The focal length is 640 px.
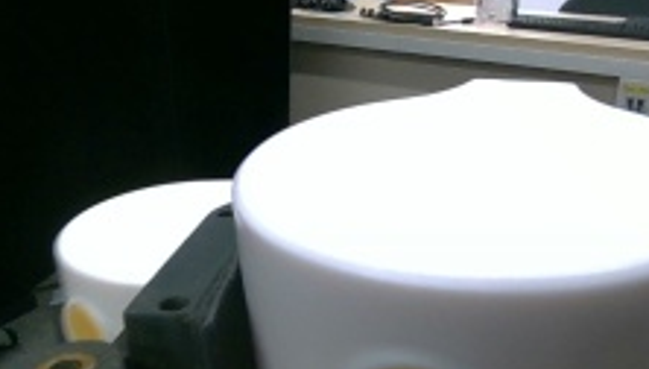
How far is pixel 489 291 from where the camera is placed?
0.054 m

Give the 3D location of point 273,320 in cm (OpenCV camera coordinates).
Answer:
(-0.5, 1.5, 7.0)

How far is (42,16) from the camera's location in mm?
1407

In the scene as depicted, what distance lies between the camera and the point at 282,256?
0.065 m

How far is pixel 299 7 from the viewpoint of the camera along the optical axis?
1.836m

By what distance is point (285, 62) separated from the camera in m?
1.462

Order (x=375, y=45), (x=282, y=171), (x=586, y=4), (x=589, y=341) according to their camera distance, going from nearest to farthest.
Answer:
(x=589, y=341) → (x=282, y=171) → (x=375, y=45) → (x=586, y=4)

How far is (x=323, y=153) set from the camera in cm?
8.2

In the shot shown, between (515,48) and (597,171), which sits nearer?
(597,171)

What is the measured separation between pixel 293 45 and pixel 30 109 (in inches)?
26.47

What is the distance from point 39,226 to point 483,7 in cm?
120.7

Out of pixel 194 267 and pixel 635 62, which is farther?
pixel 635 62

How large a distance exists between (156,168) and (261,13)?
491 mm

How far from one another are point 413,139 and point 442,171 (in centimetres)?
1.1

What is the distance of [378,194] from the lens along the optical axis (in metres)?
0.069

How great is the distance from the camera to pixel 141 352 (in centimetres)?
7.5

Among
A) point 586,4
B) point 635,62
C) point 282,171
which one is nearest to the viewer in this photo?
point 282,171

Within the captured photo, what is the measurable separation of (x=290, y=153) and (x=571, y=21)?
167.2 centimetres

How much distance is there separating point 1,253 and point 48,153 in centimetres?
23.0

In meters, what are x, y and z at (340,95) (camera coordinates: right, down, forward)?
(0.050, -0.242, 1.751)

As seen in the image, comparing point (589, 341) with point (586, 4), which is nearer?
point (589, 341)

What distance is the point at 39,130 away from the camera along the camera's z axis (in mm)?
1456

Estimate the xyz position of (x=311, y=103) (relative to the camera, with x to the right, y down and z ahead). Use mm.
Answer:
(-30, -224, 1812)
